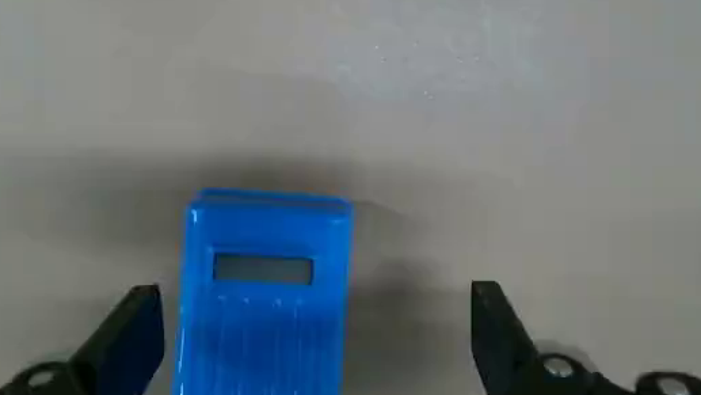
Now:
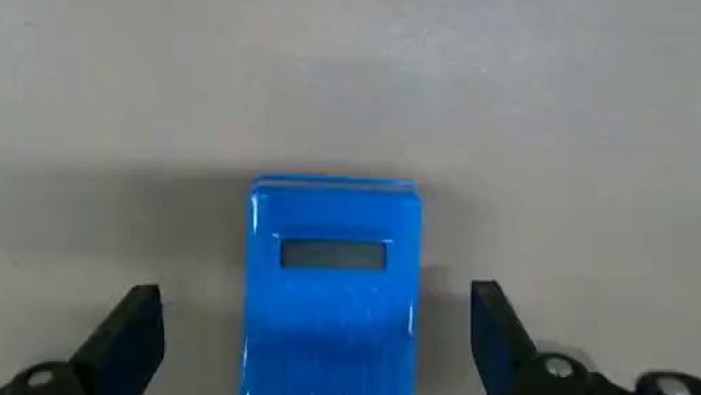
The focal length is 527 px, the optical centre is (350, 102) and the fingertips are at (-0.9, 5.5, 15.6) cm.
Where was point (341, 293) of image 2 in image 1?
[270, 305]
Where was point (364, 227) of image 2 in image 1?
[292, 243]
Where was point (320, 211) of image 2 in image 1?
[252, 226]
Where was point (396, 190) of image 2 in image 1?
[326, 209]
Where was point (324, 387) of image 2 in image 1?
[253, 389]
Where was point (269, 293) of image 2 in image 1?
[202, 303]
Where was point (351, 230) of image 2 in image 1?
[281, 245]
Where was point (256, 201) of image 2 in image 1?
[194, 214]
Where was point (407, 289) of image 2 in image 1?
[334, 301]
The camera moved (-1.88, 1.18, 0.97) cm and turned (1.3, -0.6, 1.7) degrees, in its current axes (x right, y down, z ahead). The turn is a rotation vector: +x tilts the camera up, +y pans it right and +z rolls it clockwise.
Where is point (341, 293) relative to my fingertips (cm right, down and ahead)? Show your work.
In image 1: (270, 305)
Lens distortion: small
Without the rotation = (270, 305) rotated by (-1.3, 0.6, -1.7) degrees = (281, 321)
Disparity in x = 281 - 341 = -60 px
Pixels from centre = 281 - 350 = -69 px
Depth = (focal length * move right - pixels from centre * move ahead) / disparity = (527 * (-1.88) - (-69) * 0.97) / (-60) = (-990.76 - (-66.93)) / (-60) = -923.83 / (-60) = 15.4 cm
Right of the camera = (x - centre x) * depth / focal length = (341 - 350) * 15.4 / 527 = -0.3 cm
Down from the camera = (y - centre y) * depth / focal length = (293 - 102) * 15.4 / 527 = 5.6 cm
Offset = (right, down, depth) - fingertips = (-0.3, 5.6, 15.4) - (-0.9, 5.5, 15.6) = (0.6, 0.1, -0.2) cm
Between the fingers? yes
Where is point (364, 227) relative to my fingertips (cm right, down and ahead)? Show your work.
In image 1: (292, 243)
Lens distortion: small
Without the rotation = (292, 243) rotated by (-1.3, 0.6, -1.7) degrees = (302, 257)
Disparity in x = 302 - 364 = -62 px
Pixels from centre = 302 - 350 = -48 px
Depth = (focal length * move right - pixels from centre * move ahead) / disparity = (527 * (-1.88) - (-48) * 0.97) / (-62) = (-990.76 - (-46.56)) / (-62) = -944.2 / (-62) = 15.2 cm
Right of the camera = (x - centre x) * depth / focal length = (364 - 350) * 15.2 / 527 = 0.4 cm
Down from the camera = (y - centre y) * depth / focal length = (227 - 102) * 15.2 / 527 = 3.6 cm
Offset = (right, down, depth) - fingertips = (0.4, 3.6, 15.2) - (-0.9, 5.5, 15.6) = (1.3, -1.9, -0.4) cm
Between the fingers? no
